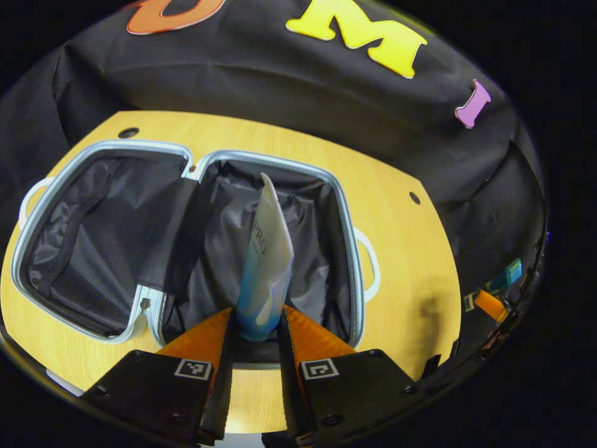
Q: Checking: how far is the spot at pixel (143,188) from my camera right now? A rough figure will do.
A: approx. 21 centimetres
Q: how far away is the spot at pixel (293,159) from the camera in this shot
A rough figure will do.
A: approx. 44 centimetres
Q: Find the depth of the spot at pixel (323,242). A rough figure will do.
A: approx. 32 centimetres
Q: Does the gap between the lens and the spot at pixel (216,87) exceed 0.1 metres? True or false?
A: true
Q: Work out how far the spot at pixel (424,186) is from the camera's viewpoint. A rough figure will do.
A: approx. 76 centimetres
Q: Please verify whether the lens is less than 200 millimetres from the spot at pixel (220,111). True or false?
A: false
